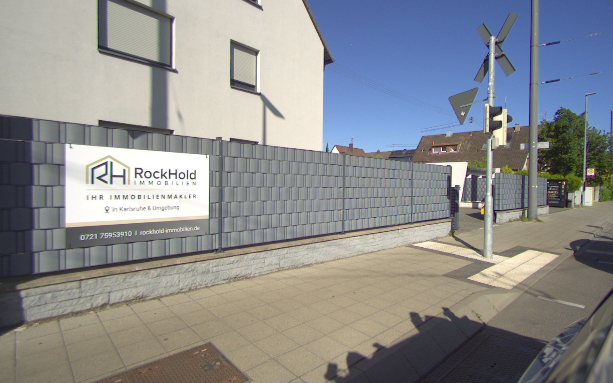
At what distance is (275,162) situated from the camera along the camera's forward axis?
15.9ft

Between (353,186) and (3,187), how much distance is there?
4901mm

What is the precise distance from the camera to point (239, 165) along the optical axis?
14.5 feet

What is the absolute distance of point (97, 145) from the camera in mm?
3309

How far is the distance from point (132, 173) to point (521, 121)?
58293 mm

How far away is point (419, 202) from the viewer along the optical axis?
7739 millimetres

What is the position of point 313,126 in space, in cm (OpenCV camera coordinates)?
(45, -234, 1253)

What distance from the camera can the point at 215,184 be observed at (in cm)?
422

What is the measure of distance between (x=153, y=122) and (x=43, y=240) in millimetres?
5725

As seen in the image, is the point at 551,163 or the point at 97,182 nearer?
the point at 97,182

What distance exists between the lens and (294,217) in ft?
16.8

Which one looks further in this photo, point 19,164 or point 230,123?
point 230,123

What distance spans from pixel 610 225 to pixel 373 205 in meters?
12.8

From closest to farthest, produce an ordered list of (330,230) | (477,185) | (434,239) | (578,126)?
(330,230)
(434,239)
(477,185)
(578,126)

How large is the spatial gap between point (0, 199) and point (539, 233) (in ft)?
39.9

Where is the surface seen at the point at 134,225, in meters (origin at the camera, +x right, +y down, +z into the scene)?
(-1.86, 0.40, 3.52)

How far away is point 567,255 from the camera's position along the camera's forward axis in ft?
22.8

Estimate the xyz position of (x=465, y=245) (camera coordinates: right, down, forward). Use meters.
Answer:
(3.87, 1.31, 7.52)

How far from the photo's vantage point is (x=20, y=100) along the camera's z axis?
629cm

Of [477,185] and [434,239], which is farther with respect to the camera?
[477,185]

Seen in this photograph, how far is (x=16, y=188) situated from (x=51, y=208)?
316 mm

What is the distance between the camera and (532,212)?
43.7 ft

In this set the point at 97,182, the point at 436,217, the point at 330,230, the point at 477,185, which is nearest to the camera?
the point at 97,182
